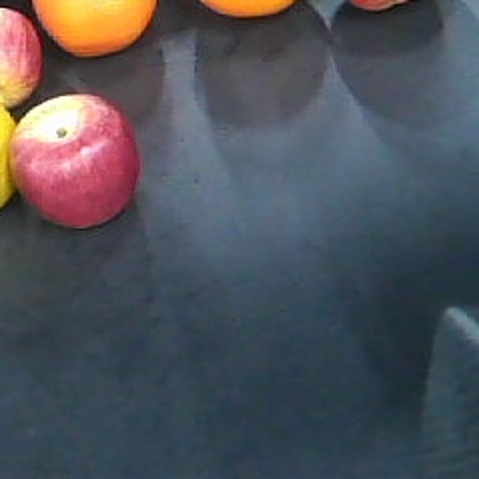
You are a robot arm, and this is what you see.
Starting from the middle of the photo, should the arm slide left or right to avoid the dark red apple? Right
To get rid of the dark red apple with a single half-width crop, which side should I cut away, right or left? Left
